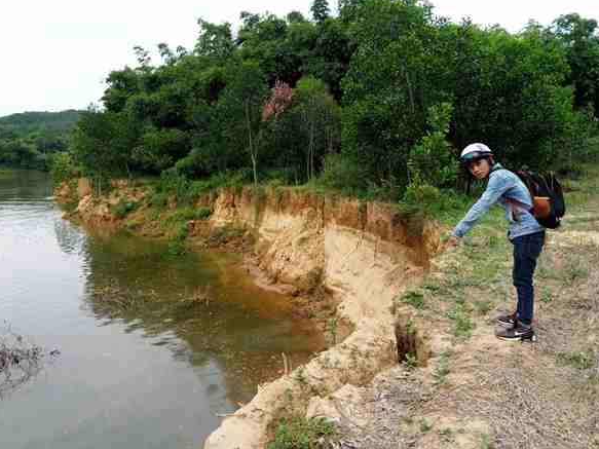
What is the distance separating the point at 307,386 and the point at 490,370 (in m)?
2.62

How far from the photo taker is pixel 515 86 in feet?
52.0

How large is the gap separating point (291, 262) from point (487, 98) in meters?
8.92

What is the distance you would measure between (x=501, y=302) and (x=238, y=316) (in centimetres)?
972

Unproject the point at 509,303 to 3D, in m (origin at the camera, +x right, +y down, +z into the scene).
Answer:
(3.10, 1.17, 7.26)

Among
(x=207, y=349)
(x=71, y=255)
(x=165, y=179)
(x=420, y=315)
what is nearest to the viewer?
(x=420, y=315)

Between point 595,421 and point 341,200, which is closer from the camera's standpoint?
point 595,421

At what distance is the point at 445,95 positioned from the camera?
47.3 feet

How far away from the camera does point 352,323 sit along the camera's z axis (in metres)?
13.9

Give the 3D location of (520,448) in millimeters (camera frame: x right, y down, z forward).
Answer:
(1829, 1855, 4092)

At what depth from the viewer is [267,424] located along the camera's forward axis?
6.26 metres

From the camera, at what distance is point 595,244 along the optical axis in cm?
963

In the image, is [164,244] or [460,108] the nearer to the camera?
[460,108]

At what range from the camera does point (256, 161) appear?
1010 inches

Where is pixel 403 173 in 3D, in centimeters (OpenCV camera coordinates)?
(331, -164, 1552)

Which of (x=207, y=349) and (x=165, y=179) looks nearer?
(x=207, y=349)

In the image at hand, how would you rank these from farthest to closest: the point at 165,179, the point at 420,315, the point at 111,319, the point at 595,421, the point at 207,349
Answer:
the point at 165,179, the point at 111,319, the point at 207,349, the point at 420,315, the point at 595,421

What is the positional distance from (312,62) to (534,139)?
16.2m

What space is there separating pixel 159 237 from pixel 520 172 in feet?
82.2

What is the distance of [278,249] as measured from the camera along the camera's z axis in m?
19.8

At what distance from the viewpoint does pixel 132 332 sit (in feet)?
47.9

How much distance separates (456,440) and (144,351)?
418 inches

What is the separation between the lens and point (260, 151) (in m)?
25.3
